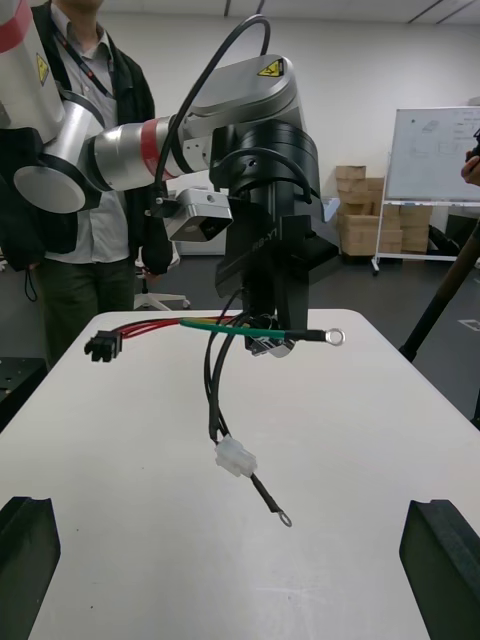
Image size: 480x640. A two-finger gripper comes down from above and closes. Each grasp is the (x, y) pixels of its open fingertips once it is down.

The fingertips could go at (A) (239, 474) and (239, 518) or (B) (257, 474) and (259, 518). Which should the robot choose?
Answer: B

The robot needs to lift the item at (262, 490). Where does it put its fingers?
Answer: [[236, 500], [287, 483]]

